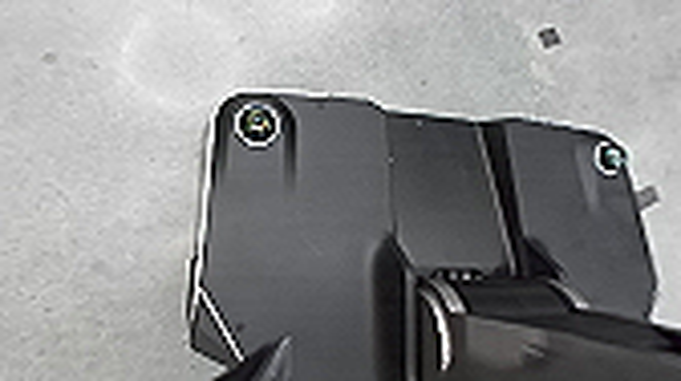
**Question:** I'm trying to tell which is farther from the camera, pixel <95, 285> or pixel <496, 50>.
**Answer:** Probably pixel <496, 50>.

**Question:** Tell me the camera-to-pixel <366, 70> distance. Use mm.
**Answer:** It's about 846 mm away.

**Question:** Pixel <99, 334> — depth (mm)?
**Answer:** Estimated at 650 mm.

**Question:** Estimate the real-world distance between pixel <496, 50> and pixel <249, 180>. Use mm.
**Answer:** About 800 mm apart.

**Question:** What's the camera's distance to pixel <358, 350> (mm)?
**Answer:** The depth is 406 mm.

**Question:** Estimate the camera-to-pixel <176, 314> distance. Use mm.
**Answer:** 676 mm from the camera.

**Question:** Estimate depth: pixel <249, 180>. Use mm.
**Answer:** Roughly 442 mm.

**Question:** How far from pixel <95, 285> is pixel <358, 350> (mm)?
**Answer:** About 527 mm.

